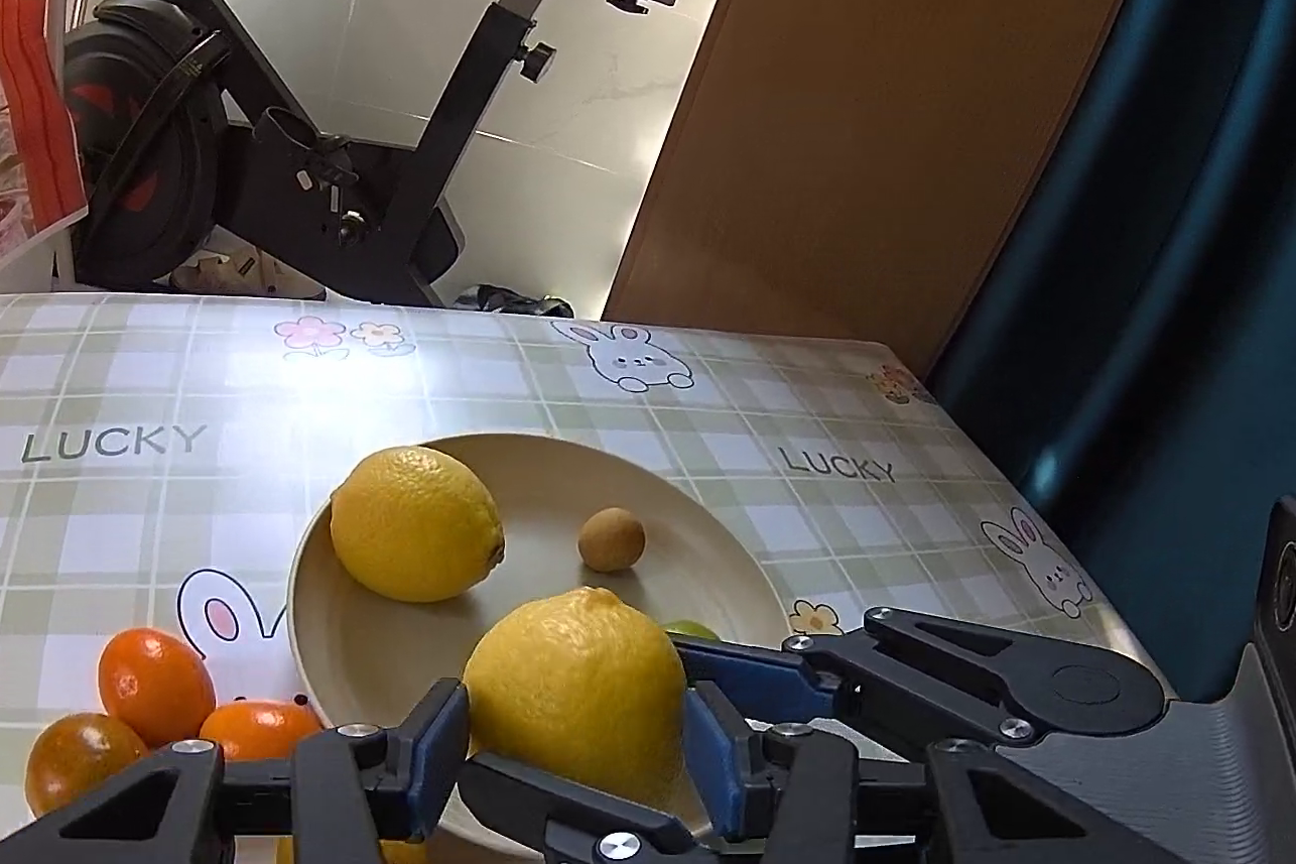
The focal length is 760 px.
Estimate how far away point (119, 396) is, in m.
0.32
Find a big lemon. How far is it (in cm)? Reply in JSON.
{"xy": [415, 526], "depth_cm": 25.1}
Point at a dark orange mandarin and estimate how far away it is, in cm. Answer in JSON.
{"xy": [152, 676], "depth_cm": 19.8}
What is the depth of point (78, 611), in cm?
23.4
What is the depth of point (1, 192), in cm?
73.8
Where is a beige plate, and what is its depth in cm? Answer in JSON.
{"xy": [371, 654], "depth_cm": 25.8}
